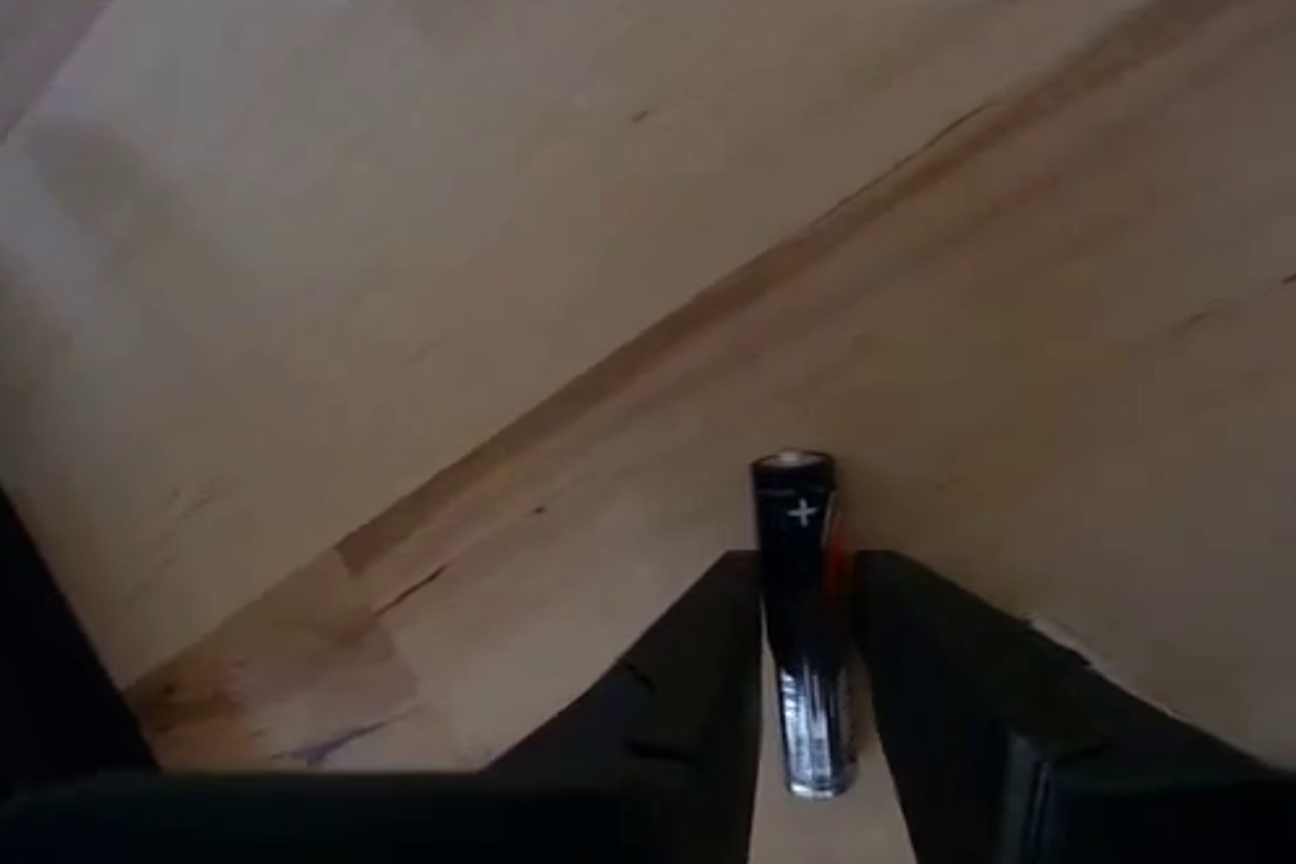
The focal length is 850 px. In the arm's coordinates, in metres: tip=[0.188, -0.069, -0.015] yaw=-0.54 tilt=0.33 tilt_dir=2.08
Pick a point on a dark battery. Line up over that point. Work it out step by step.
Dark battery: at (799, 616)
Where the gripper would land: (809, 589)
Offset right in the image ≈ 0.001 m
Offset up in the image ≈ 0.000 m
Image right, in the arm's axes = (cos(yaw), sin(yaw)) = (cos(-0.54), sin(-0.54)) = (0.858, -0.514)
Image up, in the arm's axes = (-sin(yaw), cos(yaw)) = (0.514, 0.858)
Move = offset right · image right + offset up · image up = 0.001 · (0.858, -0.514) + 0.000 · (0.514, 0.858) = (0.001, -0.001) m
New position = tip + move = (0.188, -0.069) + (0.001, -0.001) = (0.189, -0.070) m
Length of the move = √(0.001² + (-0.001)²) = 0.001 m
Lined up already (within 0.02 m)? 0.001 < 0.02, so yes
